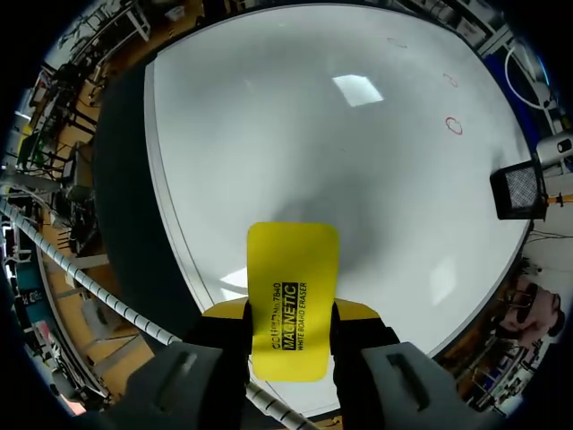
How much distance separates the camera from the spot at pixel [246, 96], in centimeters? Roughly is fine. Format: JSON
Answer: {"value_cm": 15}
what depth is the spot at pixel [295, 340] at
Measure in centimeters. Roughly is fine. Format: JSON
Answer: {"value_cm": 9}
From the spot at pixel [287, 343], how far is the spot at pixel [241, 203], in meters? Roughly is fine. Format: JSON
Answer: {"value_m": 0.11}
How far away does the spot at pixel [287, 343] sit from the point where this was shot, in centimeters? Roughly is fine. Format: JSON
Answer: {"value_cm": 9}
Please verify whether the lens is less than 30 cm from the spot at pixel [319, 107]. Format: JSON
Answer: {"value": true}
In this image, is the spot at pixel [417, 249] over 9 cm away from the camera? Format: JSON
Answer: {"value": true}
